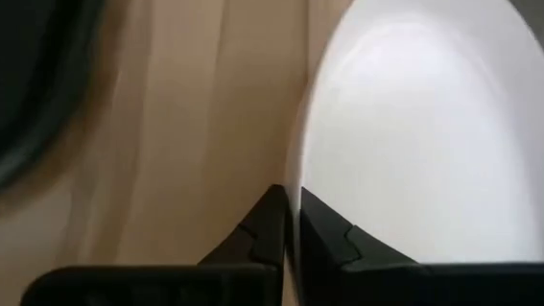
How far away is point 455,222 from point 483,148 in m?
0.05

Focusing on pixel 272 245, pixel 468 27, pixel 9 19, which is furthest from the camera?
pixel 468 27

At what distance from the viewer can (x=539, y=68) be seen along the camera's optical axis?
0.19 metres

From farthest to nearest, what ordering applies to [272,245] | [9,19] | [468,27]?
[468,27]
[9,19]
[272,245]

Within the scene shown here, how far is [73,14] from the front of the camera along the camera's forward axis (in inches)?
5.33

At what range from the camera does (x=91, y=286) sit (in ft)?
0.12

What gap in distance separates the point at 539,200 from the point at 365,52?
161 millimetres

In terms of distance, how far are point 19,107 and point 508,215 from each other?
268 millimetres

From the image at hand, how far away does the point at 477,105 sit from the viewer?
194 mm

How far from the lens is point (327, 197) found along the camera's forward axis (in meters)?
0.13

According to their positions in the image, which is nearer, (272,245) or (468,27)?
(272,245)

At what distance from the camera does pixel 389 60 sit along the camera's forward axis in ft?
0.51

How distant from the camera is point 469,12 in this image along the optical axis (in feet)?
0.57

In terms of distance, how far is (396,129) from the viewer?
15.9 cm

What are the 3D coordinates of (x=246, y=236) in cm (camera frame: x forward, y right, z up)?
(7.1, -0.6, -1.9)

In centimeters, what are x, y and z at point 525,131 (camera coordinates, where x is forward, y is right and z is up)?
(20.4, 16.2, 1.3)

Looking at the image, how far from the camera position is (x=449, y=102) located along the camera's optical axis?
0.593 feet

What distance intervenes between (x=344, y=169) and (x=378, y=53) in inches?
2.37

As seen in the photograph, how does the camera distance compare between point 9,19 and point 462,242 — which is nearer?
point 9,19

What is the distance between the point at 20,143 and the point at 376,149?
0.15 meters

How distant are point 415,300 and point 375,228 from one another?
4.57 inches

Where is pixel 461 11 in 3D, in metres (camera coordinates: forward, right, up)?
(0.172, 0.103, 0.077)
